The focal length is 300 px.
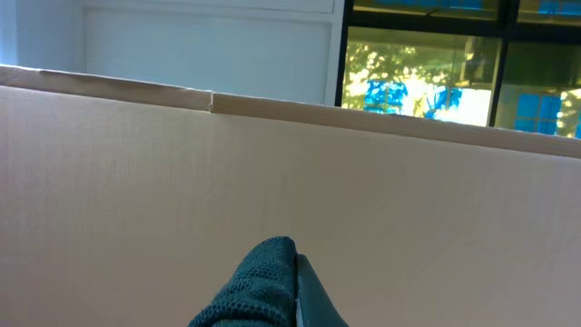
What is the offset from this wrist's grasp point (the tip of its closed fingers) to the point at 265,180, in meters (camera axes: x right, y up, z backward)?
(-0.042, 0.007, -0.393)

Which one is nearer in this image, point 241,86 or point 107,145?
point 107,145

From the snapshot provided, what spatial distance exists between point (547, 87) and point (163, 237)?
2877mm

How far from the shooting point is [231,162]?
1.588 feet

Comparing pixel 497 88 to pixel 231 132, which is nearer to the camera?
pixel 231 132

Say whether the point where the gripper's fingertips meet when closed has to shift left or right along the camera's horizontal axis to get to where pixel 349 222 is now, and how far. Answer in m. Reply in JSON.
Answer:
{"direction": "right", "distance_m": 0.100}

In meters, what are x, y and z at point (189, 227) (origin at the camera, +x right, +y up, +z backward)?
(-0.174, -0.108, -0.500)

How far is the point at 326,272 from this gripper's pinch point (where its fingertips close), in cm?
44.8

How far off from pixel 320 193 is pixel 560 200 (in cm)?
40.7

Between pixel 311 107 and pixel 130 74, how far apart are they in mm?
2110

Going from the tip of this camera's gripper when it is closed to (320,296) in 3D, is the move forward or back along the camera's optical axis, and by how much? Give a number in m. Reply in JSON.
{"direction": "back", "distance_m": 0.029}

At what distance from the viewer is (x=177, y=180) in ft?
1.603

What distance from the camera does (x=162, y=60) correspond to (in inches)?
82.67

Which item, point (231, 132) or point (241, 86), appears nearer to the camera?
point (231, 132)

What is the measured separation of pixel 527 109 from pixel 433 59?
2.771 ft

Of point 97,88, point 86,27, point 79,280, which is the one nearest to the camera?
point 97,88

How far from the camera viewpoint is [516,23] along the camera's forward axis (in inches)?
84.33

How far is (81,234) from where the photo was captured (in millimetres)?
502

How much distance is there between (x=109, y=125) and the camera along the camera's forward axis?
47.6 centimetres

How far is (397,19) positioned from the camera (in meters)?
2.140

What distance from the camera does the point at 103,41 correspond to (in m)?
2.086

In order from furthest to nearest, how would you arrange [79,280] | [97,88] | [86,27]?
[86,27]
[79,280]
[97,88]

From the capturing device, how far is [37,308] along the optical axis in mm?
521

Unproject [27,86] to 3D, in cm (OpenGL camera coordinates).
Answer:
(-42.2, 12.4, -46.7)

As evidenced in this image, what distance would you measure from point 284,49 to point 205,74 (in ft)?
1.944

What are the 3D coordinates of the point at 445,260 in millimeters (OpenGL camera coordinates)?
(268, -167, -508)

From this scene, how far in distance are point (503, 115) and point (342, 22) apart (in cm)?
145.4
